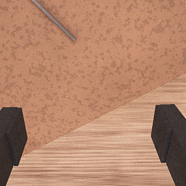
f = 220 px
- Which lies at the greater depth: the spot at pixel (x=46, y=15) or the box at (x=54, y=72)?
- The box at (x=54, y=72) is the more distant one.
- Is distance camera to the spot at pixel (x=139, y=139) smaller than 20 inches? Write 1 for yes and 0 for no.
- 1
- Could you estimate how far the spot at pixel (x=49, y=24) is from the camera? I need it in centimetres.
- 13.7 centimetres.
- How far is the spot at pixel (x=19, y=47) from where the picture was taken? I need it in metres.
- Close to 0.143 metres.
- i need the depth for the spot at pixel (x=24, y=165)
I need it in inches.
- 11.9 inches from the camera.
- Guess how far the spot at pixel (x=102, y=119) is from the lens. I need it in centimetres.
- I'd say 27.3 centimetres.
